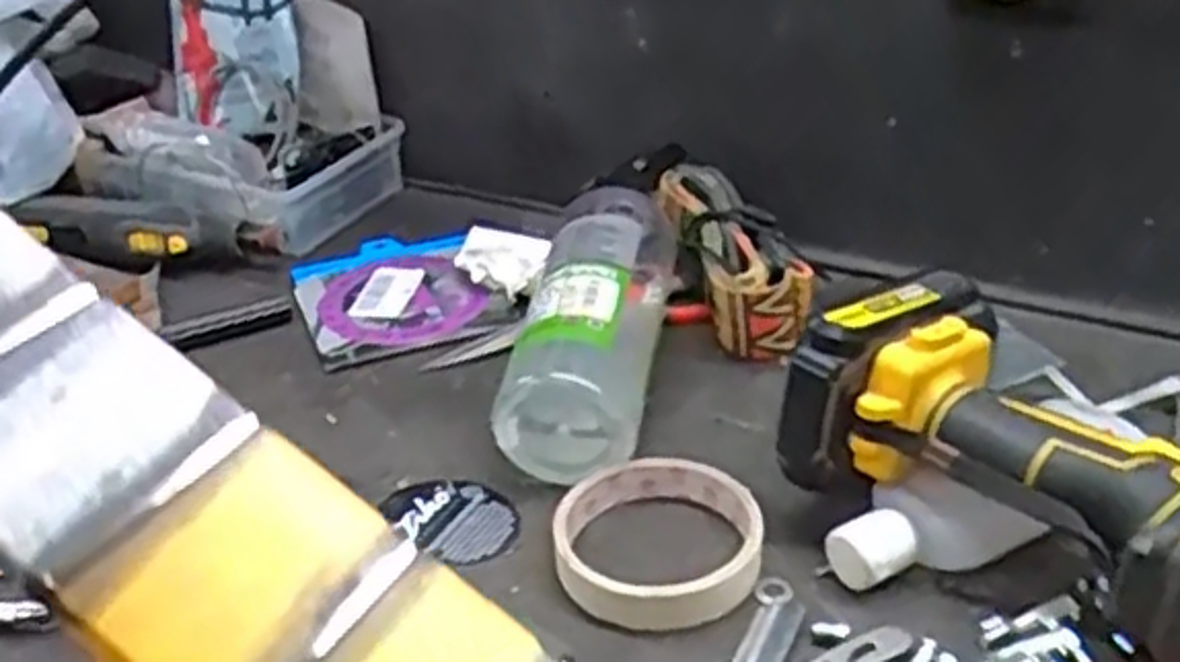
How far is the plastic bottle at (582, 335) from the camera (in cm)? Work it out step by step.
Endpoints: (642, 191), (544, 482)
Real size ≈ 15.2 cm
Apparent size = √((642 - 544)² + (482 - 191)²) = 307 px
Focal length ≈ 1230 px
Distance = focal length · real size / apparent size = 1230 · 15.2 / 307 = 60.9 cm
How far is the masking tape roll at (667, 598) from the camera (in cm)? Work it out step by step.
Endpoints: (552, 544), (763, 544)
Real size ≈ 8.7 cm
Apparent size = 763 - 552 = 211 px
Distance = focal length · real size / apparent size = 1230 · 8.7 / 211 = 50.7 cm
